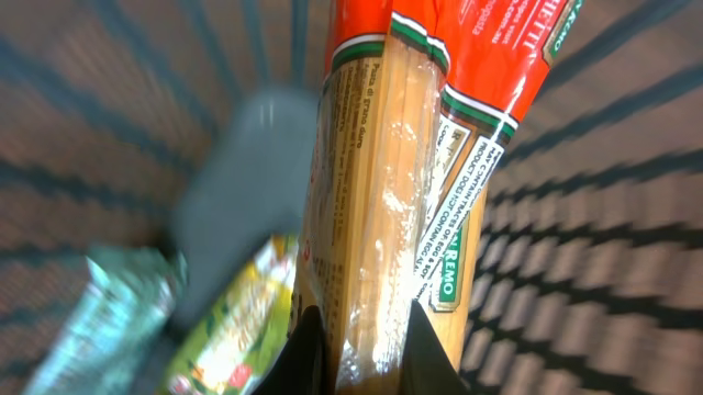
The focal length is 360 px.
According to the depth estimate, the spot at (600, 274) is 17.3 cm from the camera.
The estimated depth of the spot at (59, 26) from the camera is 13.1 cm.
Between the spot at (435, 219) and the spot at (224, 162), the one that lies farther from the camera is the spot at (224, 162).
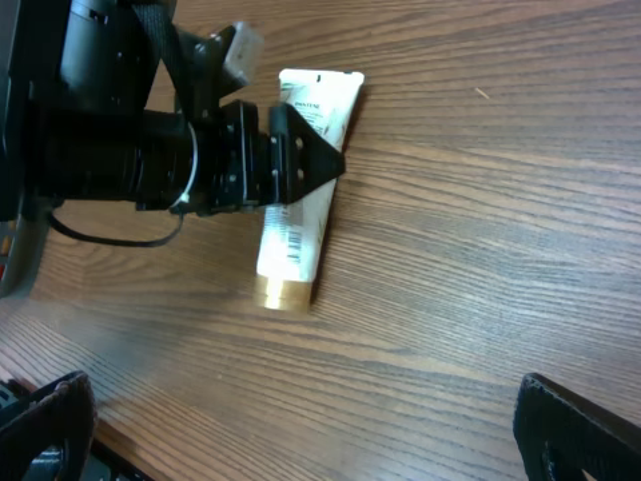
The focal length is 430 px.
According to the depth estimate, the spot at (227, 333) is 41.8 cm from the camera.
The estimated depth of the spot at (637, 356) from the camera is 27.9 cm.
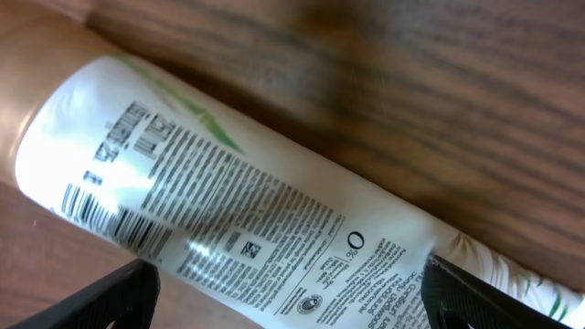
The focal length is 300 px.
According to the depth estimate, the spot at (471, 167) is 10.4 cm from the camera.
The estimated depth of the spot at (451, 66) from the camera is 9.3 cm.
